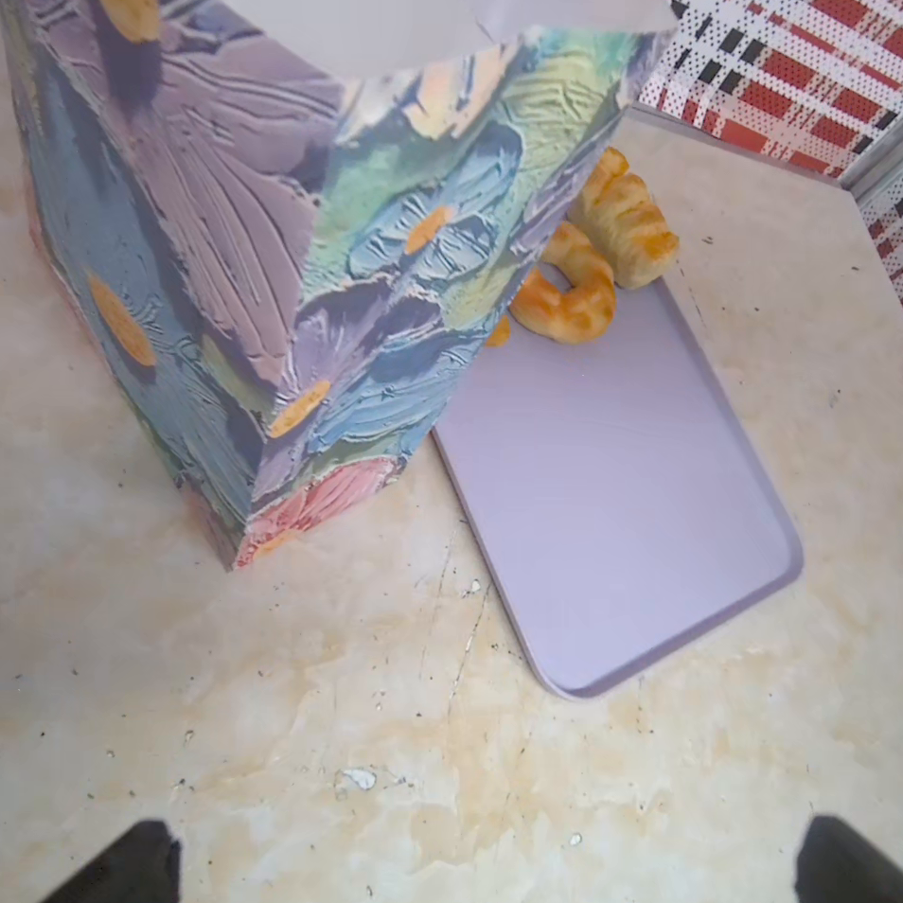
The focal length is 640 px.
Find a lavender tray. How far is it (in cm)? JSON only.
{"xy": [628, 518], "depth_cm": 45.0}
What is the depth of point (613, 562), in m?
0.431
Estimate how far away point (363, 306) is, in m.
0.183
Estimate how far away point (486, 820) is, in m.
0.337
